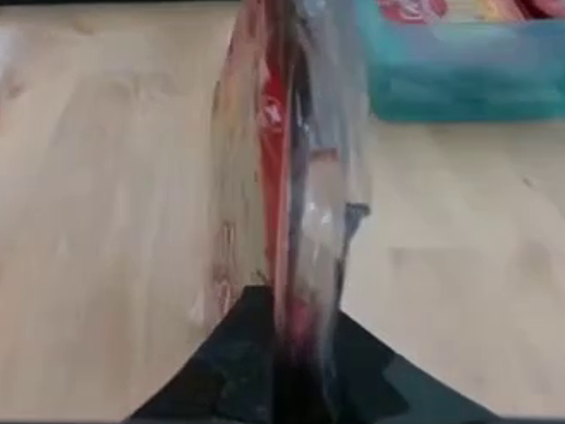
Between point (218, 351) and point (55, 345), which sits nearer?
point (218, 351)

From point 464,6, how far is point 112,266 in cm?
29.3

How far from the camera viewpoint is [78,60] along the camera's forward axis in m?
0.404

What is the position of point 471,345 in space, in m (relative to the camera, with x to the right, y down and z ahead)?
(0.077, 0.055, 0.239)

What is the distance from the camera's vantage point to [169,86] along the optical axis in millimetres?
379

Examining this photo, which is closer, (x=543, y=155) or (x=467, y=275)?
(x=467, y=275)

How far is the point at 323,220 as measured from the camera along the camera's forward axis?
0.088 meters

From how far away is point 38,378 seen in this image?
0.693ft

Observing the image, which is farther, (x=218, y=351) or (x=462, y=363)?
(x=462, y=363)

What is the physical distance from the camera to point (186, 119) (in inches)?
13.85

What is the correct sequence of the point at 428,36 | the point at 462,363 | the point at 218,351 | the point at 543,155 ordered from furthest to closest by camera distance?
the point at 543,155 > the point at 428,36 > the point at 462,363 > the point at 218,351

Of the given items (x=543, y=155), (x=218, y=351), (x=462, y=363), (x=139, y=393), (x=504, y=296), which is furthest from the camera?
(x=543, y=155)

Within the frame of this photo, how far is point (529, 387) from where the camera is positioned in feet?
0.742

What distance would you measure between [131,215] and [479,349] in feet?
0.572

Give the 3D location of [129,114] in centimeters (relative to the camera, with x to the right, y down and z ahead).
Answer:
(-10.0, -6.4, 35.2)

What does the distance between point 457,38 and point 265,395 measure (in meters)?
0.286

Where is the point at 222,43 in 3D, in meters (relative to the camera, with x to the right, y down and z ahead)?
(-0.048, -0.131, 0.430)

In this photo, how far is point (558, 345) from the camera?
241 mm

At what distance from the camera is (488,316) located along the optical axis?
0.823ft

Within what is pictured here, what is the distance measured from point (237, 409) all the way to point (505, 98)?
0.320 meters

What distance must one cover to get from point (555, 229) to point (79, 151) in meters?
0.262

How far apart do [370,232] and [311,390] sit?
0.691 feet

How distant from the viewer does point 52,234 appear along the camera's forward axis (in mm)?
270
